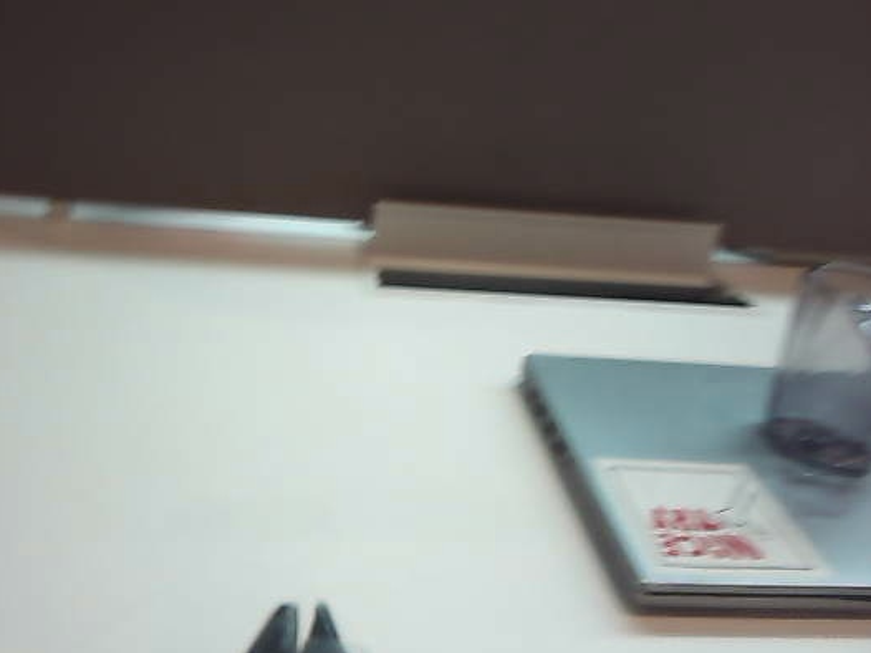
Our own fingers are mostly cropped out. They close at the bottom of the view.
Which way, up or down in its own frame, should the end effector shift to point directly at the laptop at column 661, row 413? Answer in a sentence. For pointing at the laptop at column 661, row 413, the required vertical shift in the gripper's frame is down.
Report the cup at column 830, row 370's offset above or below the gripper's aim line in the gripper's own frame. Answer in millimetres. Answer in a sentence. The gripper's vertical error to the cup at column 830, row 370, expressed in its own frame, is 143 mm down.
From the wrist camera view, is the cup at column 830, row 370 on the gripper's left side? no
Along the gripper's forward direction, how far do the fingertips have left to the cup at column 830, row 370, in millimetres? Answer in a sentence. To be level with the cup at column 830, row 370, the gripper must still advance 295 mm.
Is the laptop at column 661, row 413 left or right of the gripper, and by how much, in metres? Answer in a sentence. The left-right offset of the laptop at column 661, row 413 with respect to the end effector is 0.188 m right.
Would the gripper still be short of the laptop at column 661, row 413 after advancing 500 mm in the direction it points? no
